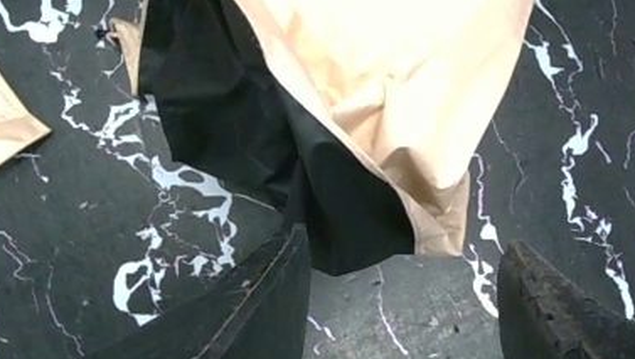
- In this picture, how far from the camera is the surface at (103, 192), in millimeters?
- 303 mm.
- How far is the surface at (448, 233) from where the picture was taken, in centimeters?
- 16.4 cm.
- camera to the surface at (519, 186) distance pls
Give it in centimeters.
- 31.0 cm.
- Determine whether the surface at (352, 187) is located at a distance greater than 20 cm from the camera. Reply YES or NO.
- NO.
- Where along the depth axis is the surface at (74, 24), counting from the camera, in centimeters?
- 30.2 cm.
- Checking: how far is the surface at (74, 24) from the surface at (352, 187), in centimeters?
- 19.1 cm.
